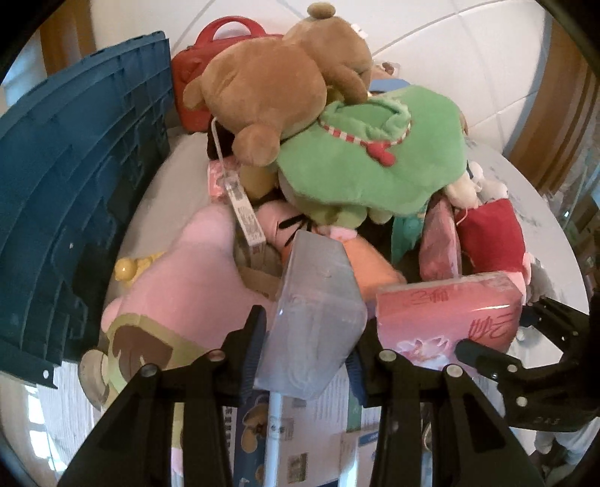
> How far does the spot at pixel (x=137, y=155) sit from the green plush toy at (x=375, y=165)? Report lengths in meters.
0.346 meters
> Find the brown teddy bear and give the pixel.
(x=278, y=82)
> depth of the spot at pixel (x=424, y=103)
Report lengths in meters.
0.174 meters
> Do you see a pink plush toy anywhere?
Yes
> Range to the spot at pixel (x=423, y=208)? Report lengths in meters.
0.228 meters
